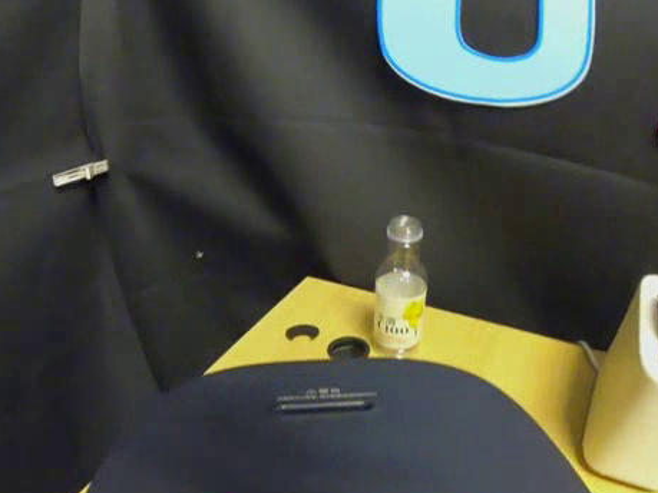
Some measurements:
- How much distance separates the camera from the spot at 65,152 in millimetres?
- 705 mm
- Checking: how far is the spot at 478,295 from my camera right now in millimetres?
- 652 mm
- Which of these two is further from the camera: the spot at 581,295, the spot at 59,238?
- The spot at 59,238
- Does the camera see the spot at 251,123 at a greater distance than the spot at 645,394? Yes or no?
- Yes
